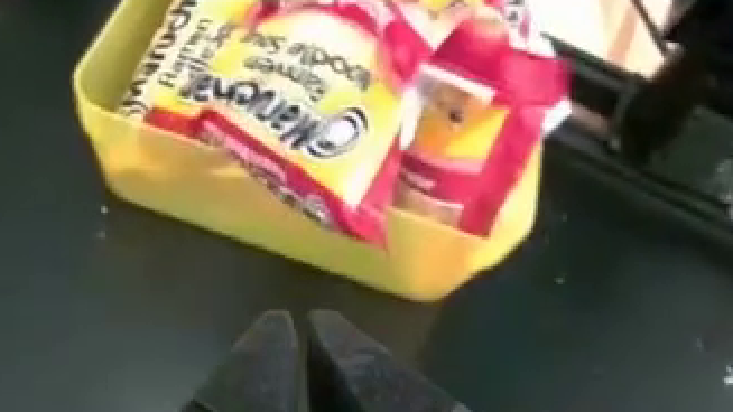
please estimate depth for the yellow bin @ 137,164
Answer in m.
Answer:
approx. 0.291 m
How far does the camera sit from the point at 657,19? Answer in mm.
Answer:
approx. 470 mm
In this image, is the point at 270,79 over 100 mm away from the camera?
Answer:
yes
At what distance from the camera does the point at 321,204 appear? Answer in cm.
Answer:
approx. 22.0 cm
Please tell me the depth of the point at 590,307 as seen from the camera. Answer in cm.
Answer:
approx. 35.6 cm
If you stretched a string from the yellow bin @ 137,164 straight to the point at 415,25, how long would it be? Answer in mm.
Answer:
approx. 127 mm
